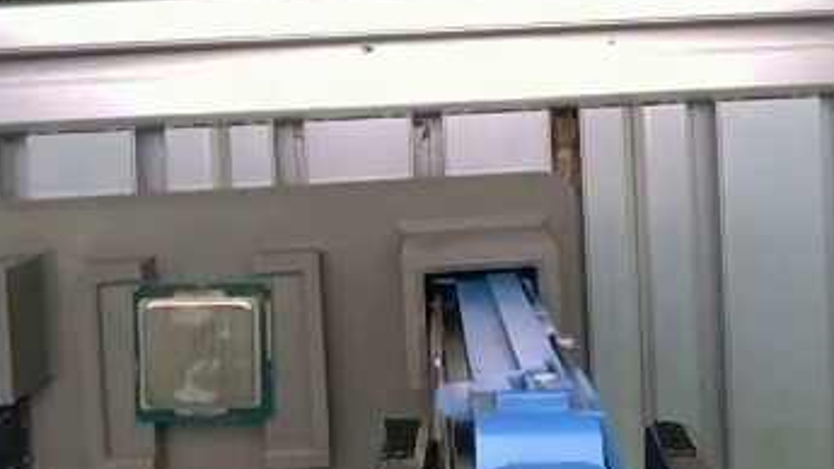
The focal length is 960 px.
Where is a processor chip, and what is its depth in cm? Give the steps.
Pixel: (201, 334)
Endpoints: (200, 286), (206, 422)
Size in pixels = √((206 - 200)² + (422 - 286)²) = 136 px
Actual size ≈ 3.7 cm
Distance from the camera = focal length × actual size / size in pixels = 960 × 3.7 / 136 = 26.1 cm
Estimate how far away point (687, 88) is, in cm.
27.9
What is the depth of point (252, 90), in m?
0.275
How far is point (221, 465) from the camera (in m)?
0.265
